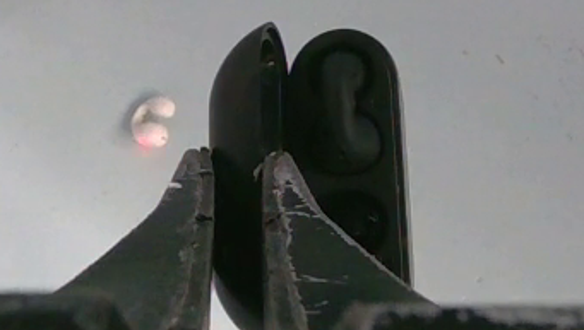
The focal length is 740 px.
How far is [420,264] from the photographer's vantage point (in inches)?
14.88

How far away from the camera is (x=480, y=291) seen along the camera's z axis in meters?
0.37

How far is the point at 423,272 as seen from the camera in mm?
378

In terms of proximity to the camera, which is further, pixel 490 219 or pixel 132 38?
pixel 132 38

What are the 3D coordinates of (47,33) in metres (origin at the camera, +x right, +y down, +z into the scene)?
(-0.140, -0.075, 0.407)

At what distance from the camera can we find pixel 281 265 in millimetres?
91

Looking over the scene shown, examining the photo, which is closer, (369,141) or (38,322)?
(38,322)

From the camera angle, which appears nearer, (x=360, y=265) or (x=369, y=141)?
(x=360, y=265)

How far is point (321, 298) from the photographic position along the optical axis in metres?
0.08

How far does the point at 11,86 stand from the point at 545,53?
0.950ft

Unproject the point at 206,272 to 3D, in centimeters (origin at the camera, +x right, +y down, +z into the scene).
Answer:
(-1.0, 1.2, 8.9)

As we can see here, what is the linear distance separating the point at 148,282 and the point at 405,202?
0.09 metres

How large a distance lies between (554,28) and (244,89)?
10.94 inches

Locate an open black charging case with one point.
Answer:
[350, 135]

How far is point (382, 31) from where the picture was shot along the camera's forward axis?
386 mm

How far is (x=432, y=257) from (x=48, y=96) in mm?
223

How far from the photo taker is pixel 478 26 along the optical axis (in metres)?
0.38

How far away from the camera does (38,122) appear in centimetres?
40.5
